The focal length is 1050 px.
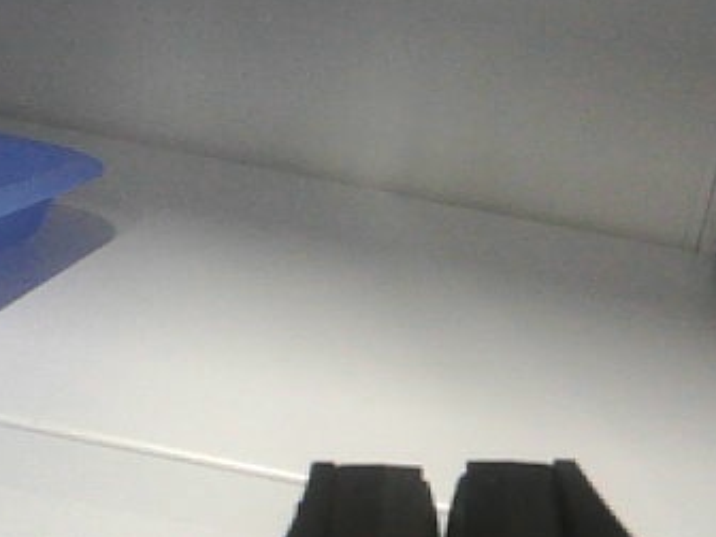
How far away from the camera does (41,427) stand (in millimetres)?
260

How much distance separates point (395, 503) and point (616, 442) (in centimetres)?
20.8

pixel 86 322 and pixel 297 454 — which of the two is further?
pixel 86 322

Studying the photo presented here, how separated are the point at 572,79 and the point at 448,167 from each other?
0.082 meters

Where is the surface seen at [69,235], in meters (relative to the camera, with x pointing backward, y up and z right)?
(-0.417, 0.013, -0.110)

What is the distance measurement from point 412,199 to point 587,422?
0.288 m

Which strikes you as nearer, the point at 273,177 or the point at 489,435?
the point at 489,435

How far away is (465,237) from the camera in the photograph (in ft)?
1.693

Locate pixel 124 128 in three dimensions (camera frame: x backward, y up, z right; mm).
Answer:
(-605, 78, -130)

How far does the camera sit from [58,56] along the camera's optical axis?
1.979 ft

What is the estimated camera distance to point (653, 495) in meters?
0.271

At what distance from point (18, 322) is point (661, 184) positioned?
0.365 metres

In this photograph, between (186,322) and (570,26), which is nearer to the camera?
(186,322)

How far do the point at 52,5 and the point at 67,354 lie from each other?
0.347m

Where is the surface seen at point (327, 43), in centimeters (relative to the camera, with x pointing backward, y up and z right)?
(-57.8, 12.3, -1.7)

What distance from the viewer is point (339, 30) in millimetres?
576

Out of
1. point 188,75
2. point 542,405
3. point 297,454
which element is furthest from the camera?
point 188,75

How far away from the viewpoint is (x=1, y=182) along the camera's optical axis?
1.312 feet

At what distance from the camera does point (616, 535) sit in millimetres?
98

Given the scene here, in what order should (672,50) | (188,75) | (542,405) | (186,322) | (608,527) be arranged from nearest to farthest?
(608,527), (542,405), (186,322), (672,50), (188,75)

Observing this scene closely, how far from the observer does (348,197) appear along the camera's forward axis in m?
0.565

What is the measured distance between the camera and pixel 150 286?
374mm

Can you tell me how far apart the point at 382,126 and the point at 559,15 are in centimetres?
11.3
